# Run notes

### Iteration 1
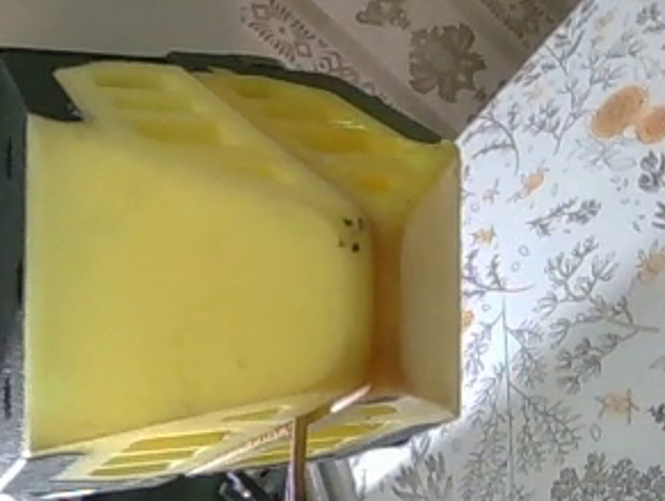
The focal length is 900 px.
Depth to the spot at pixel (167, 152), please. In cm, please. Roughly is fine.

8 cm.

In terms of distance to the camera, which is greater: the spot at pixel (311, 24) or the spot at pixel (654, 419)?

The spot at pixel (311, 24).

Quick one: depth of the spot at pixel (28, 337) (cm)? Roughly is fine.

9 cm.

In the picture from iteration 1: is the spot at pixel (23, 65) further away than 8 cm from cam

Yes.

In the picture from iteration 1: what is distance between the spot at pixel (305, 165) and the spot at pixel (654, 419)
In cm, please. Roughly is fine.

36 cm.


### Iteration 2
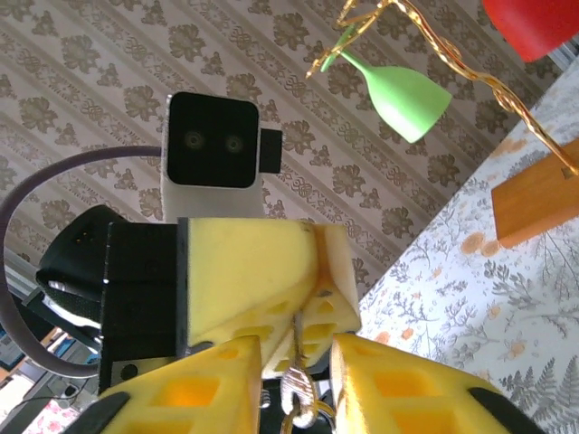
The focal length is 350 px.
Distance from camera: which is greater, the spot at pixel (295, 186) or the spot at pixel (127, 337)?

The spot at pixel (295, 186).

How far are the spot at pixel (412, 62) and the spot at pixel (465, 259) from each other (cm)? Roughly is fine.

40 cm.

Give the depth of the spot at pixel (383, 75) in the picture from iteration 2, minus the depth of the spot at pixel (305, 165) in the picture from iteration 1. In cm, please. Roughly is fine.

40 cm.

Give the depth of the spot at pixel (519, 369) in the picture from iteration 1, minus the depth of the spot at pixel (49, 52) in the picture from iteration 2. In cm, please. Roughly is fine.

-15 cm.

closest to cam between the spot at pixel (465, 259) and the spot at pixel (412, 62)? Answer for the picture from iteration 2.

The spot at pixel (465, 259).

